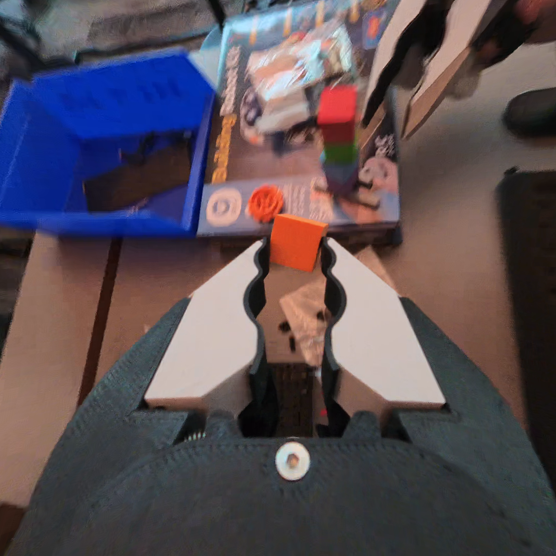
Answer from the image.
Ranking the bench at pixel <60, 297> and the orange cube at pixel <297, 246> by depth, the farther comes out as the bench.
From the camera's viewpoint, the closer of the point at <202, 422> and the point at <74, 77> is the point at <202, 422>.
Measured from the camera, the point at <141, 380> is 7 centimeters away.
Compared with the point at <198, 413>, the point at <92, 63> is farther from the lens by 166 centimeters.
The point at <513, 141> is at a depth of 30 centimeters.
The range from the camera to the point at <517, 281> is 26 centimeters.
